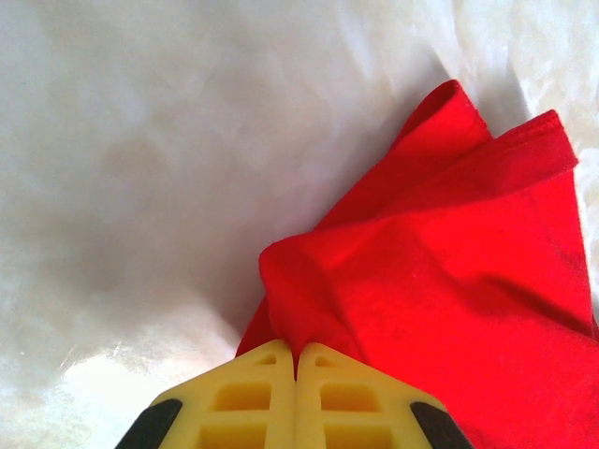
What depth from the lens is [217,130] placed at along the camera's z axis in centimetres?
9.9

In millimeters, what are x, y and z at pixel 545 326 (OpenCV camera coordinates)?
(120, 47, 173)

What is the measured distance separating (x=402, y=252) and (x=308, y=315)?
47 mm

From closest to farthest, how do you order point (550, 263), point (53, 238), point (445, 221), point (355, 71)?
point (53, 238) → point (355, 71) → point (445, 221) → point (550, 263)

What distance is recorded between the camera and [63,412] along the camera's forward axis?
0.10 metres

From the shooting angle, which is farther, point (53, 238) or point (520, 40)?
point (520, 40)

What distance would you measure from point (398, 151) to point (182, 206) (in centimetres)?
7.2

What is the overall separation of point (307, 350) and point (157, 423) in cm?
3.7

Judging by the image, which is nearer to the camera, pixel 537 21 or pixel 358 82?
pixel 358 82

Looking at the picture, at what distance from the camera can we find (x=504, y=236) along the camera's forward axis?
15.0 centimetres

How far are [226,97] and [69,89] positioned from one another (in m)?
0.04

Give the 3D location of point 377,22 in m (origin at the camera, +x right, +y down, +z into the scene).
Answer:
(0.026, -0.063, 0.113)

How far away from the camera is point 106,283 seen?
0.10 metres

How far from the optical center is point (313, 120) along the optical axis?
0.11m

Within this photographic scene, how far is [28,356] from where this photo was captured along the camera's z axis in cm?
9.1

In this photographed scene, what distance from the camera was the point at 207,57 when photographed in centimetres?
9.3

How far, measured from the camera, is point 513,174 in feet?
0.47

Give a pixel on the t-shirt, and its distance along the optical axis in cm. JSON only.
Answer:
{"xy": [449, 271], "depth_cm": 14.5}
